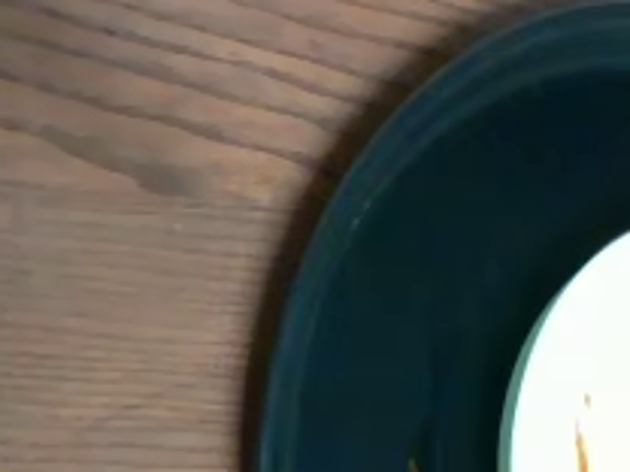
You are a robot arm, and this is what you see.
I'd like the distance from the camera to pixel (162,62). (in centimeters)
32.0 cm

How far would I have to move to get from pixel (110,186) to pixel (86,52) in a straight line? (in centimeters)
4.3 cm

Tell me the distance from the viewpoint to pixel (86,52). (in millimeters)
309 mm

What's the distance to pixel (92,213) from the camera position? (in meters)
0.301 m

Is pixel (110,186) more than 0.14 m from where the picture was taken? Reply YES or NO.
YES

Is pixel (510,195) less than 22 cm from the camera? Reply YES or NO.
NO

